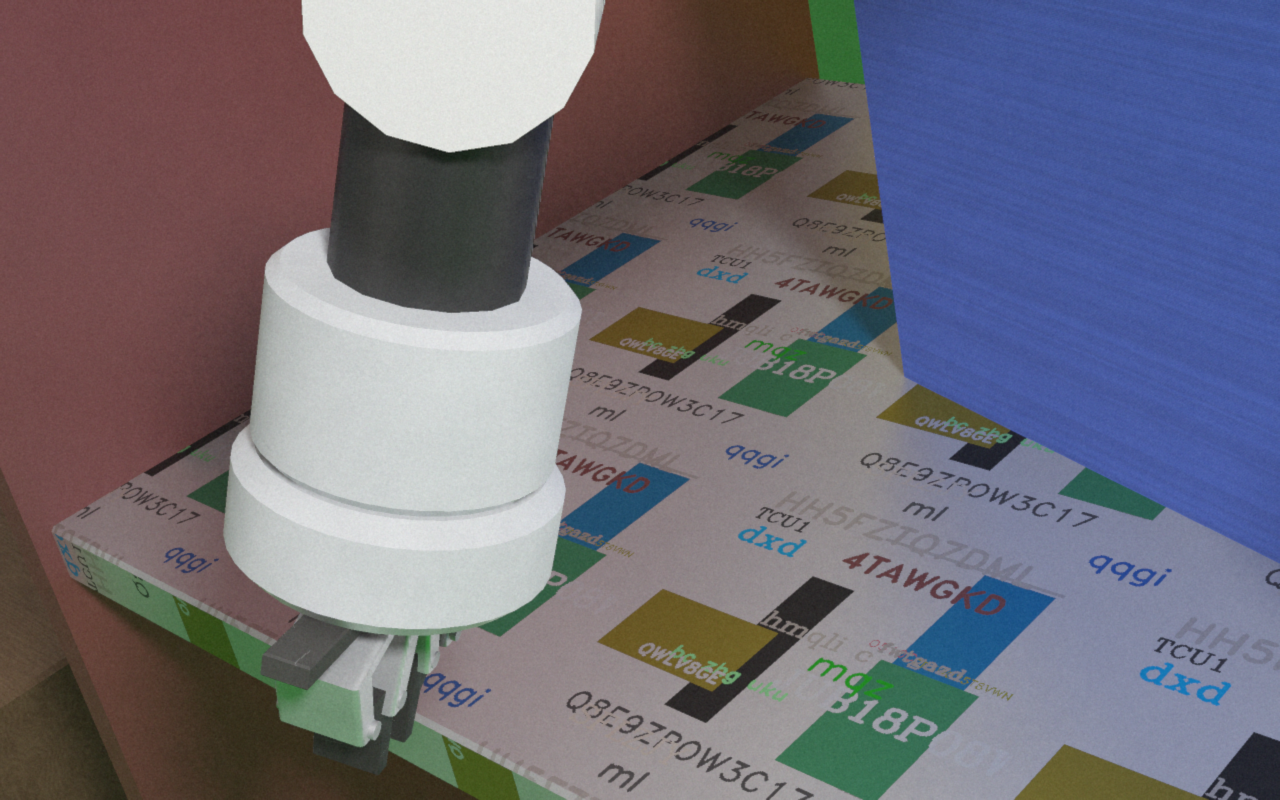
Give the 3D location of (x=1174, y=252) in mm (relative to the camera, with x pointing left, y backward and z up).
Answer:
(-185, -615, 51)

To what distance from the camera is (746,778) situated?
0.589 meters

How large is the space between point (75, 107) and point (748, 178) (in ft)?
1.297

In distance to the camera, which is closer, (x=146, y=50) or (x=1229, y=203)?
(x=1229, y=203)

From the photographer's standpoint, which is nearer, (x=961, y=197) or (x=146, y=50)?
(x=961, y=197)

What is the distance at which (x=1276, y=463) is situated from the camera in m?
0.614

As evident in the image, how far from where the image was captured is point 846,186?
0.995 m

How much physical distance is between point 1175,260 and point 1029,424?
0.431 feet

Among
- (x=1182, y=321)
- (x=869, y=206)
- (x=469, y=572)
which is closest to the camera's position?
(x=469, y=572)

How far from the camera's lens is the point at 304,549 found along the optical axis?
0.389 metres

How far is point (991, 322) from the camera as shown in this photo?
725 mm

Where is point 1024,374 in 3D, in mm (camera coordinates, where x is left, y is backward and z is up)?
(-156, -720, 10)

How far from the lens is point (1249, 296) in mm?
593

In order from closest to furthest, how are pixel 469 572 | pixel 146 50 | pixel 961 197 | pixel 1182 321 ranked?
1. pixel 469 572
2. pixel 1182 321
3. pixel 961 197
4. pixel 146 50

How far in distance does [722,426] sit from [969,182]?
0.163 m

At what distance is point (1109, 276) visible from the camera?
2.132ft

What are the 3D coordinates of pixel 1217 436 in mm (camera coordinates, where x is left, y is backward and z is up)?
(-206, -635, -13)

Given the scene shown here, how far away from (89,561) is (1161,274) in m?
0.487

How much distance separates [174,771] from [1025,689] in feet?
1.603

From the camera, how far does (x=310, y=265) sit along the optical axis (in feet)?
1.293

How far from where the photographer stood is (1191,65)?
0.572m

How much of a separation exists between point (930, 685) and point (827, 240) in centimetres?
37.4
